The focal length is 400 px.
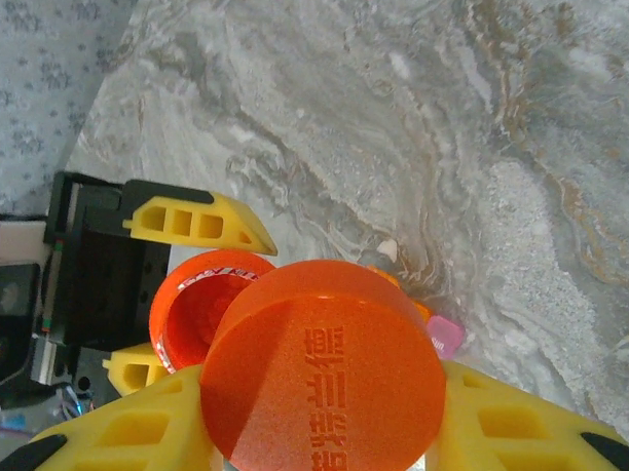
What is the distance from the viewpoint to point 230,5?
19.81 inches

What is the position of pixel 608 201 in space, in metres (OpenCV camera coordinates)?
(0.224, -0.026, 0.300)

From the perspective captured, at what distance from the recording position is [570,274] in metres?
0.31

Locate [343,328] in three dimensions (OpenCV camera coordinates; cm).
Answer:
(0.6, 1.8, 7.6)

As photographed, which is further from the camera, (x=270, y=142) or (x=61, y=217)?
(x=270, y=142)

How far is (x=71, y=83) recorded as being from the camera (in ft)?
2.12

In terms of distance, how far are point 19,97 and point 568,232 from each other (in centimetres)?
73.9

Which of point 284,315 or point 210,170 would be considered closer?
point 284,315

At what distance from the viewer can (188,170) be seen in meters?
0.51

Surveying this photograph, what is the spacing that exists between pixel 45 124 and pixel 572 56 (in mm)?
726

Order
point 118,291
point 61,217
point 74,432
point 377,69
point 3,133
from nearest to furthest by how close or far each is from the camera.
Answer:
point 74,432 → point 61,217 → point 118,291 → point 377,69 → point 3,133

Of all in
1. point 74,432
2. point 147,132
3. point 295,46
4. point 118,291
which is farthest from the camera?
point 147,132

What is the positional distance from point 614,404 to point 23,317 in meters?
0.37

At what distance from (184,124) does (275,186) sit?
0.568 feet

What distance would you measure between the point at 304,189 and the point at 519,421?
14.70 inches

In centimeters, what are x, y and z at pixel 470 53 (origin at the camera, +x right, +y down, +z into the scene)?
(14.0, -16.4, 35.9)

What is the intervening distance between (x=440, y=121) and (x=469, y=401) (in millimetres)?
335

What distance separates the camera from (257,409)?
0.264 ft

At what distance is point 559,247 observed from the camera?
31.3 cm

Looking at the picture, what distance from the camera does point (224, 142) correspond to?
1.598ft

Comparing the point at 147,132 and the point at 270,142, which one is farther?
the point at 147,132

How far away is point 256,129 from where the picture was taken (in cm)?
46.6

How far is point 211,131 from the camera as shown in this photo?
19.63 inches
